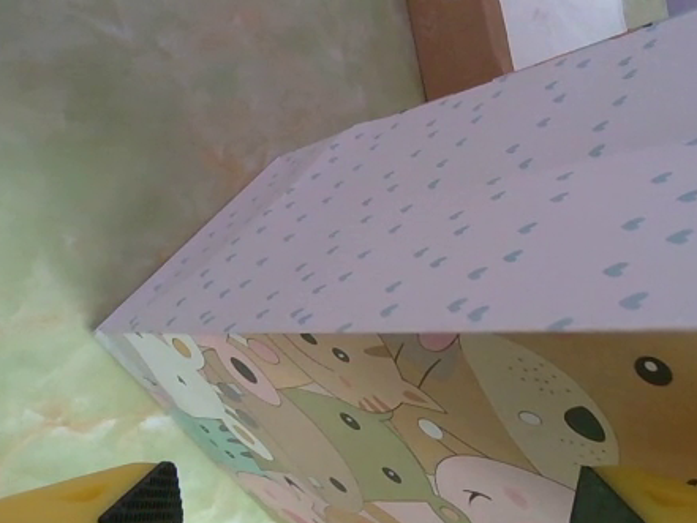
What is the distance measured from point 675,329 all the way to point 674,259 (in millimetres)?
13

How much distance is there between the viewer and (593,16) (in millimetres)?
441

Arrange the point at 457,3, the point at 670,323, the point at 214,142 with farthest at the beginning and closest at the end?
the point at 457,3
the point at 214,142
the point at 670,323

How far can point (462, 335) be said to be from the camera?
0.097m

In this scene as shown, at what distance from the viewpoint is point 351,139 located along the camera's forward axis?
21.6 centimetres

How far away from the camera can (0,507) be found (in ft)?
0.247

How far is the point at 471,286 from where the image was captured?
4.09 inches

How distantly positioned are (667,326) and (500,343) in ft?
0.084

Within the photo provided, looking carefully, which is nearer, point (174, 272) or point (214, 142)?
point (174, 272)

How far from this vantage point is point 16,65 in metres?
0.212

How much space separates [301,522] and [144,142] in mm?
157

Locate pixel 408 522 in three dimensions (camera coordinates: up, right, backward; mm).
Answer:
(-70, 16, -166)

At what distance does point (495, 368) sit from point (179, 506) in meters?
0.055

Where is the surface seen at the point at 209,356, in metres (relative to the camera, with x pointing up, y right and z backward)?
(-0.025, -0.037, -0.166)

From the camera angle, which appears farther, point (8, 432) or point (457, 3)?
point (457, 3)

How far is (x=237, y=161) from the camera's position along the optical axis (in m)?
0.265

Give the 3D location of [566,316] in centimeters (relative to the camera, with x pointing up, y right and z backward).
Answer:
(-0.8, 3.0, -8.5)

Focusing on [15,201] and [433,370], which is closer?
[433,370]

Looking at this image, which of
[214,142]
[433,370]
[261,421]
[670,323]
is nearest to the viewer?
[670,323]

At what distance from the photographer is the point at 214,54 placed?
0.262 m

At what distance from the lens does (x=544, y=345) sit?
87 mm

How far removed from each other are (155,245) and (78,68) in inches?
2.71

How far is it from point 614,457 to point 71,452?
0.598 ft
